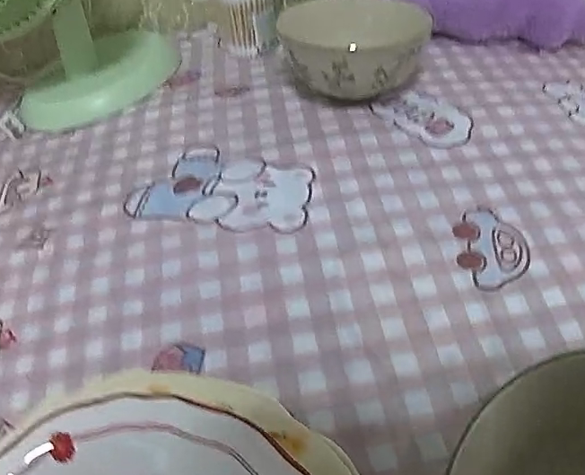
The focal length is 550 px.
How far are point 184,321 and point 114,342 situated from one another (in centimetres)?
4.4

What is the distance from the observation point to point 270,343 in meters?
0.294

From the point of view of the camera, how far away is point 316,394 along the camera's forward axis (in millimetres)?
268

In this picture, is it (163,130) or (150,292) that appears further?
(163,130)

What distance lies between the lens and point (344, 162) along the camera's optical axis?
39.8 centimetres

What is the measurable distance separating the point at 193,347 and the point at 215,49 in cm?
37.3

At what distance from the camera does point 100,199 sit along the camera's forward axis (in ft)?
1.322

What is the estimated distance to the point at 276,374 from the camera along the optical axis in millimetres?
279

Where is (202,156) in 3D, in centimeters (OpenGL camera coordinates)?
(-7.0, 6.4, -42.4)

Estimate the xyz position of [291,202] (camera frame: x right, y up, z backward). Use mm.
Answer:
(-1, 24, -373)

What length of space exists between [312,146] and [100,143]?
19.0 cm

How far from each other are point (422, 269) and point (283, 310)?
0.278ft

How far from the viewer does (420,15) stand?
1.419 feet

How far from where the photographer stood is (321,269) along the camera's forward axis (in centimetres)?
32.7

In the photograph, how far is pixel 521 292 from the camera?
0.301 m

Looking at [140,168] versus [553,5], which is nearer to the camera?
[140,168]

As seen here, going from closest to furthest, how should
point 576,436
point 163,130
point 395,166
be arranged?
1. point 576,436
2. point 395,166
3. point 163,130

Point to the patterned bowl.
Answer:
(355, 43)
